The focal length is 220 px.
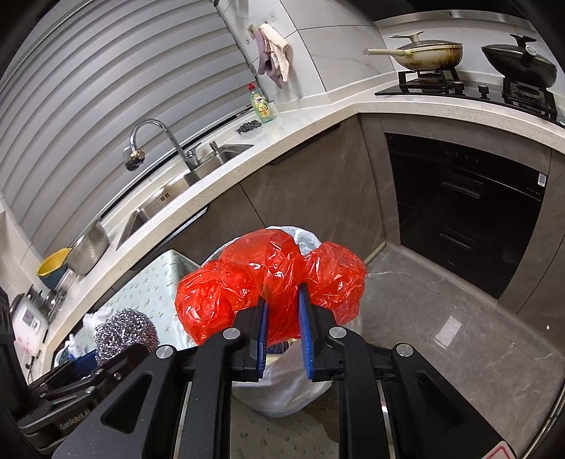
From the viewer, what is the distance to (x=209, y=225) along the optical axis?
588 mm

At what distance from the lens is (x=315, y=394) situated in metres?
0.253

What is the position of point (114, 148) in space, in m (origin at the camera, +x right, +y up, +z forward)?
(-0.842, 0.441, 0.780)

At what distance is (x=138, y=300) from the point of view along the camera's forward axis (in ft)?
1.325

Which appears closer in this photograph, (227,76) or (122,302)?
(122,302)

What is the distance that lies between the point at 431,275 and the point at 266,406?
3.198 ft

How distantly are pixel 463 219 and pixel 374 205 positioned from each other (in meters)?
0.418

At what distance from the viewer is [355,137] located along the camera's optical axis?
72.0 cm

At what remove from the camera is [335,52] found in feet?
2.165

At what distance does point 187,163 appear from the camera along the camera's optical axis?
0.875 metres

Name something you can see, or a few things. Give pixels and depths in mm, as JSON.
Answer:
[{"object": "crumpled red plastic bag", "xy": [272, 279], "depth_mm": 108}]

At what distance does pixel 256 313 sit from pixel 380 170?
2.866 ft

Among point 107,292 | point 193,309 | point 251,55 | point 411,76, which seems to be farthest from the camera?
point 251,55

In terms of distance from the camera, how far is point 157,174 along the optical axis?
0.939m

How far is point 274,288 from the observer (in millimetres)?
105

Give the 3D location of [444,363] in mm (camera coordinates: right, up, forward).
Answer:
(628, -496, 576)

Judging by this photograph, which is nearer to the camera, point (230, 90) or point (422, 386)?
point (422, 386)

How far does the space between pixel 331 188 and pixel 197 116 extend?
30.90 inches
